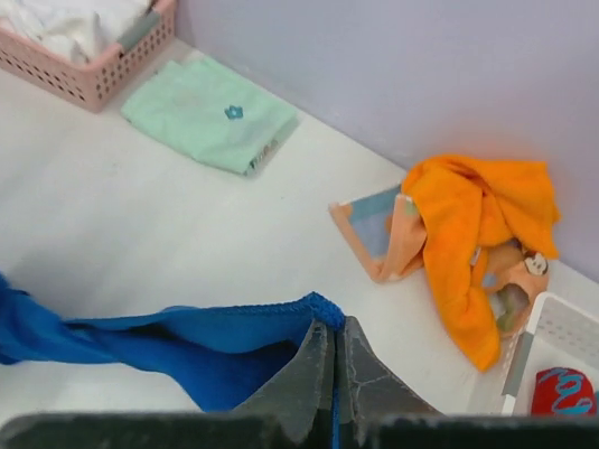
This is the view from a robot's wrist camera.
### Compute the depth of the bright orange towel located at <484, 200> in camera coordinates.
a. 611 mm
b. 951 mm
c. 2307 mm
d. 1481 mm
a

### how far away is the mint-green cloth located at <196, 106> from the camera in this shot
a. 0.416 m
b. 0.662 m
b

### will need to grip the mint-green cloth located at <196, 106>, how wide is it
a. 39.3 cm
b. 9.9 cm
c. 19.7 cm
c

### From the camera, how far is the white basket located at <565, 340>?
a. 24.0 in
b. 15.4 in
a

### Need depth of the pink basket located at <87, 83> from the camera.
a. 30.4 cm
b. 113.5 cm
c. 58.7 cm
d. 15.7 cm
c

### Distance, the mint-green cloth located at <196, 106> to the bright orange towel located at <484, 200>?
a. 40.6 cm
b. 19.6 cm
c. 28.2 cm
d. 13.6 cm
a

